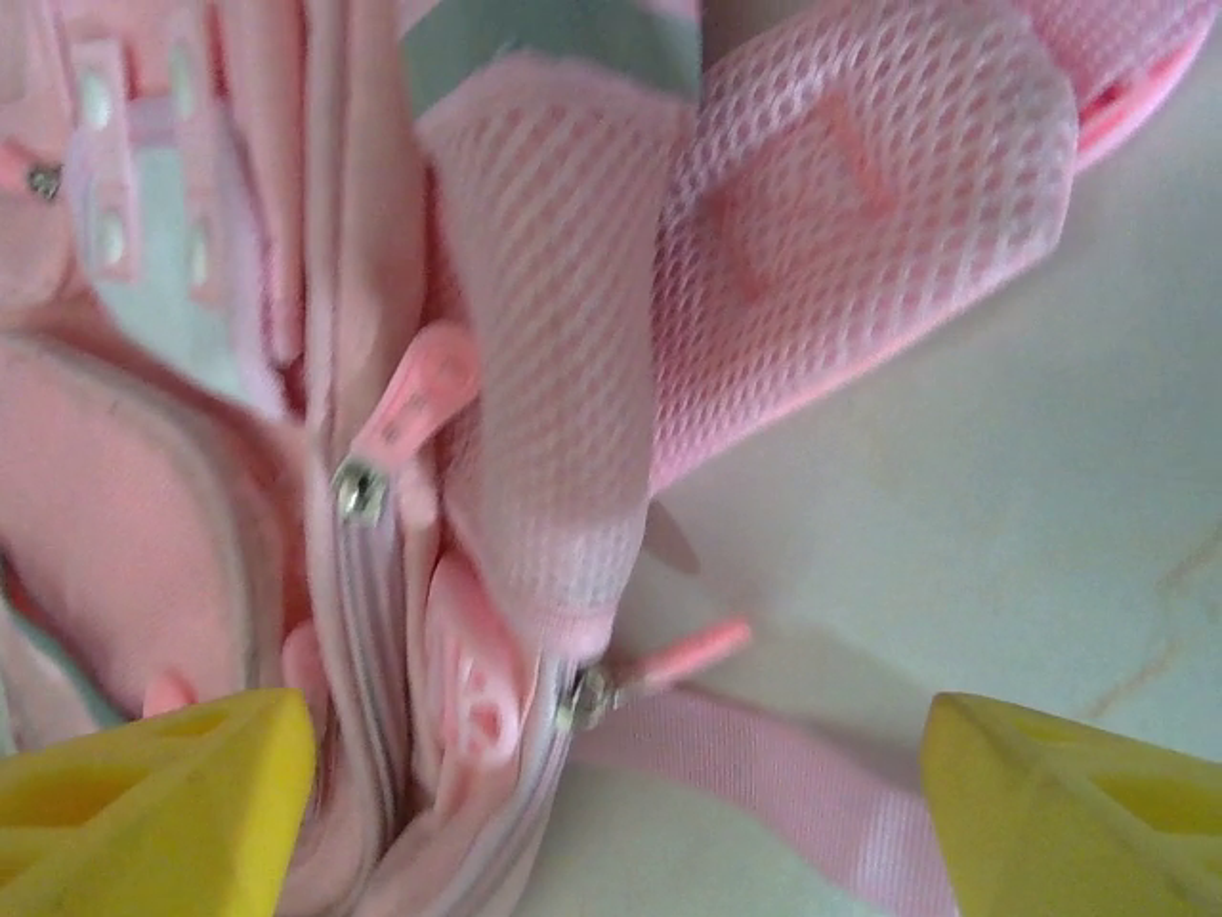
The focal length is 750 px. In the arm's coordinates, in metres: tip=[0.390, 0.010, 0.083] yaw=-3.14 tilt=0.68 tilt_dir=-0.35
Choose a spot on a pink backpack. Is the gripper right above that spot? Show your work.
Pink backpack: pixel (388, 291)
Going straight down, the gripper lands at: (819, 572)
Error right in the picture ≈ -0.058 m
Error up in the picture ≈ 0.052 m
Picture right, in the arm's axes = (cos(yaw), sin(yaw)) = (cos(-3.14), sin(-3.14)) = (-1.000, -0.002)
Picture up, in the arm's axes = (-sin(yaw), cos(yaw)) = (0.002, -1.000)
Move = error right × picture right + error up × picture up = -0.058 × (-1.000, -0.002) + 0.052 × (0.002, -1.000) = (0.058, -0.052) m
New position = tip + move = (0.390, 0.010) + (0.058, -0.052) = (0.448, -0.042) m
Length of the move = √(0.058² + (-0.052)²) = 0.078 m
Lined up (within 0.02 m)? 0.078 ≥ 0.02, so no
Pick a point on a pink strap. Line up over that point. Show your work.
Pink strap: pixel (863, 830)
Going straight down, the gripper lands at: (819, 572)
Error right in the picture ≈ 0.013 m
Error up in the picture ≈ -0.052 m
Picture right, in the arm's axes = (cos(yaw), sin(yaw)) = (cos(-3.14), sin(-3.14)) = (-1.000, -0.002)
Picture up, in the arm's axes = (-sin(yaw), cos(yaw)) = (0.002, -1.000)
Move = error right × picture right + error up × picture up = 0.013 × (-1.000, -0.002) + (-0.052) × (0.002, -1.000) = (-0.013, 0.052) m
New position = tip + move = (0.390, 0.010) + (-0.013, 0.052) = (0.377, 0.062) m
Length of the move = √((-0.013)² + 0.052²) = 0.054 m
Lined up to begin with (within 0.02 m)? 0.054 ≥ 0.02, so no
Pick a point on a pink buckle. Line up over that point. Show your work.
Pink buckle: pixel (104, 86)
Going straight down, the gripper lands at: (819, 572)
Error right in the picture ≈ -0.173 m
Error up in the picture ≈ 0.100 m
Picture right, in the arm's axes = (cos(yaw), sin(yaw)) = (cos(-3.14), sin(-3.14)) = (-1.000, -0.002)
Picture up, in the arm's axes = (-sin(yaw), cos(yaw)) = (0.002, -1.000)
Move = error right × picture right + error up × picture up = -0.173 × (-1.000, -0.002) + 0.100 × (0.002, -1.000) = (0.173, -0.100) m
New position = tip + move = (0.390, 0.010) + (0.173, -0.100) = (0.563, -0.090) m
Length of the move = √(0.173² + (-0.100)²) = 0.200 m
Lined up to begin with (within 0.02 m)? 0.200 ≥ 0.02, so no
